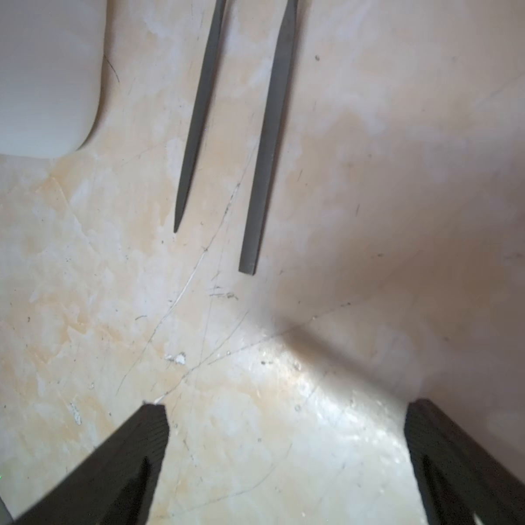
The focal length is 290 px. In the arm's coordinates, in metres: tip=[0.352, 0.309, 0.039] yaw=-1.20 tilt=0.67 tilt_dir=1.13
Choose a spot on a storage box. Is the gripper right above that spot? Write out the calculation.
Storage box: pixel (18, 91)
Going straight down, the gripper lands at: (314, 394)
Gap right in the image ≈ -0.121 m
Gap up in the image ≈ 0.119 m
Image right, in the arm's axes = (cos(yaw), sin(yaw)) = (cos(-1.20), sin(-1.20)) = (0.362, -0.932)
Image up, in the arm's axes = (-sin(yaw), cos(yaw)) = (0.932, 0.362)
Move = gap right * image right + gap up * image up = -0.121 * (0.362, -0.932) + 0.119 * (0.932, 0.362) = (0.067, 0.156) m
Goal = tip + move = (0.352, 0.309) + (0.067, 0.156) = (0.419, 0.465) m
Length of the move = sqrt(0.067^2 + 0.156^2) = 0.170 m
Lined up (within 0.02 m)? 0.170 >= 0.02, so no
